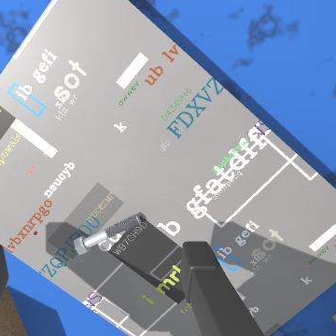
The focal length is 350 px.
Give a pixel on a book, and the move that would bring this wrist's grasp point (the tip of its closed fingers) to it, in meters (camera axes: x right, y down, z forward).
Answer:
[152, 155], offset (0.023, -0.043, 0.021)

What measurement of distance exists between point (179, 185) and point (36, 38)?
9.1 cm

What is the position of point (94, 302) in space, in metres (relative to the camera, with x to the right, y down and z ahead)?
(-0.039, 0.072, 0.182)

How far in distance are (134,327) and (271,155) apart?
0.382ft

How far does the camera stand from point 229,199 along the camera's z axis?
170 millimetres

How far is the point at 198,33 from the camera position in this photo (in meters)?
0.171

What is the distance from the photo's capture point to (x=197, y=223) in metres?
0.172

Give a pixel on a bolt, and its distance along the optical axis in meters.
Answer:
(105, 234), 0.163 meters

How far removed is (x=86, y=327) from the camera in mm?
218

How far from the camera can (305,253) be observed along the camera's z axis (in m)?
0.182

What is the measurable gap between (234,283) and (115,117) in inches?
4.15

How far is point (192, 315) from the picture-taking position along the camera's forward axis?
18.9 cm

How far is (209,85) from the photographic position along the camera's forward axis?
0.500 ft

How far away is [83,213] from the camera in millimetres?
166

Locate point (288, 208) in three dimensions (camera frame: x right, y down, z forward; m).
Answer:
(0.056, 0.019, 0.174)
